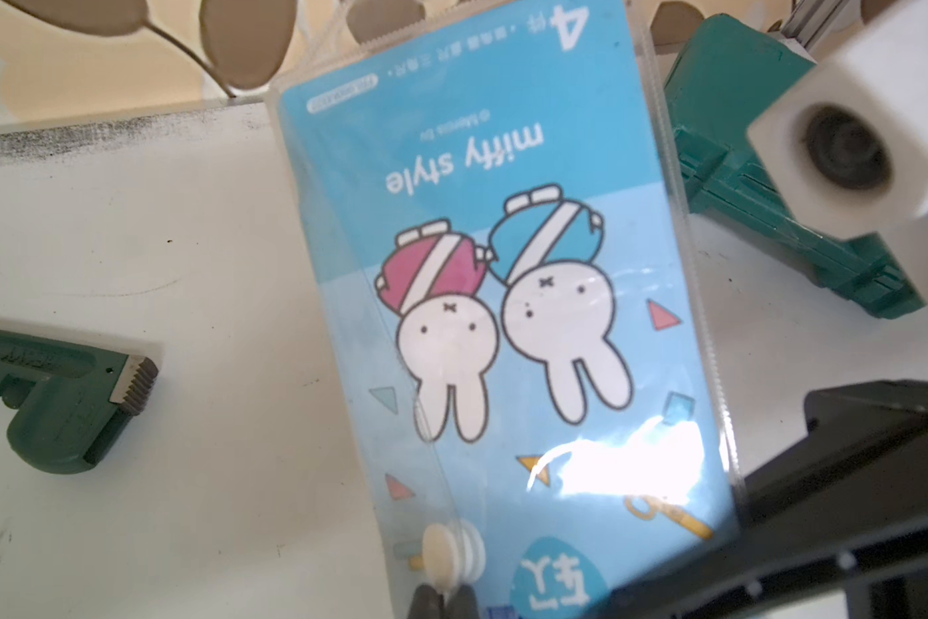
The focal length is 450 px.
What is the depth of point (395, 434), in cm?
10.5
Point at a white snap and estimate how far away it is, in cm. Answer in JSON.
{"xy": [453, 557], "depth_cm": 9.7}
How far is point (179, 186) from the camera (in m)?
0.311
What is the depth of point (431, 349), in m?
0.101
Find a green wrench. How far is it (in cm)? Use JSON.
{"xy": [42, 401], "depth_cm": 21.8}
